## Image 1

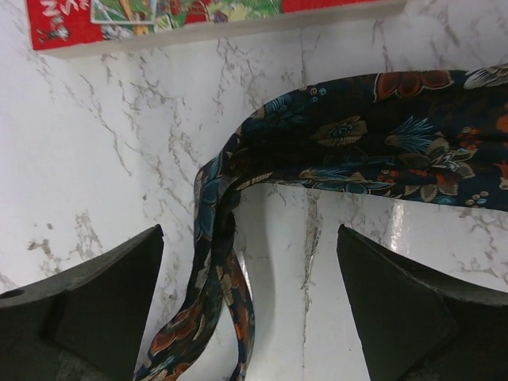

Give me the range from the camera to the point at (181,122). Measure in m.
0.18 metres.
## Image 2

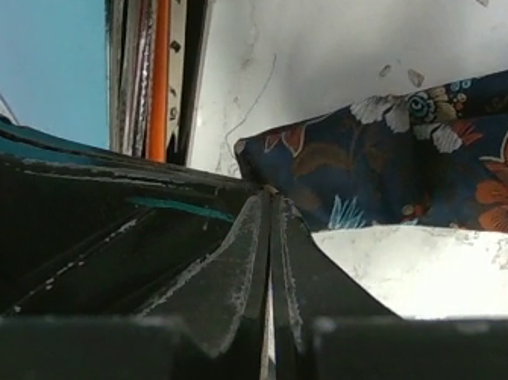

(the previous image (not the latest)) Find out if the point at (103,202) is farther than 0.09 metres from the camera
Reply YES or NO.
YES.
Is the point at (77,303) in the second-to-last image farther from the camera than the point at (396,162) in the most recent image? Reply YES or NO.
NO.
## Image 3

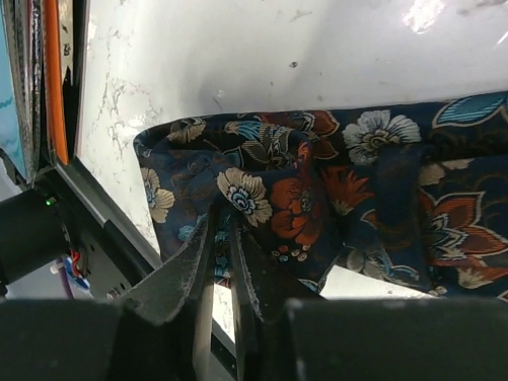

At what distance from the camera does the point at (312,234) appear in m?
0.13 metres.
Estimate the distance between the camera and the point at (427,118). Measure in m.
0.11 metres.
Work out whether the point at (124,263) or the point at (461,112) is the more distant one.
The point at (124,263).
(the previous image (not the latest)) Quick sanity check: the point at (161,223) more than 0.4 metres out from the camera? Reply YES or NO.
NO.
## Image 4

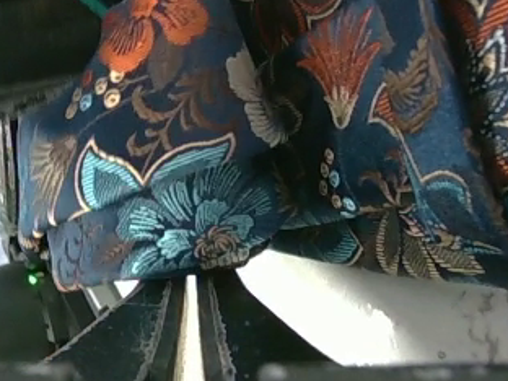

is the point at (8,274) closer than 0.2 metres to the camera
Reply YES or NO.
NO.
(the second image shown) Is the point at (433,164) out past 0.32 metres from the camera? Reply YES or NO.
NO.
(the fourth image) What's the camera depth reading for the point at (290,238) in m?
0.13 metres.
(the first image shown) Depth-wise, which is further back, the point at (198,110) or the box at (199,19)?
The point at (198,110).
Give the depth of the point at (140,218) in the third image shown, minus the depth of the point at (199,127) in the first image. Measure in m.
0.08 metres.
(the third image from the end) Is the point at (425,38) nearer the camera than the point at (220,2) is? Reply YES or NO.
YES.
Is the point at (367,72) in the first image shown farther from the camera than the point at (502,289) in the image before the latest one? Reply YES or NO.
YES.
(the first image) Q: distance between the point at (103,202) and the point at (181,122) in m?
0.08 metres.
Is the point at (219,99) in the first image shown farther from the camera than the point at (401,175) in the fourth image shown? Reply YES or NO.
YES.
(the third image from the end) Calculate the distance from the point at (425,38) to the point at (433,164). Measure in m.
0.04 metres.
